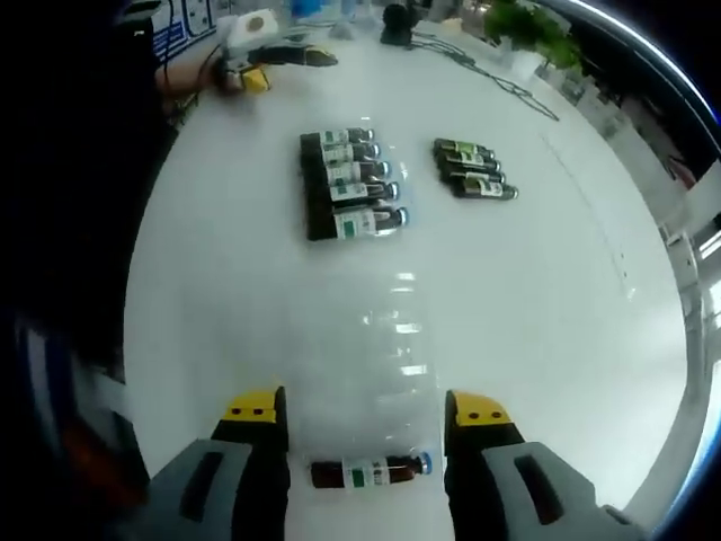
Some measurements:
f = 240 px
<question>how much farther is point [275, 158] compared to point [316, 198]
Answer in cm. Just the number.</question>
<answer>3.4</answer>
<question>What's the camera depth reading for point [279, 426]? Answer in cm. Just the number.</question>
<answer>7.6</answer>
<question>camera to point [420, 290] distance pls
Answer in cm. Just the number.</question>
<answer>16.1</answer>
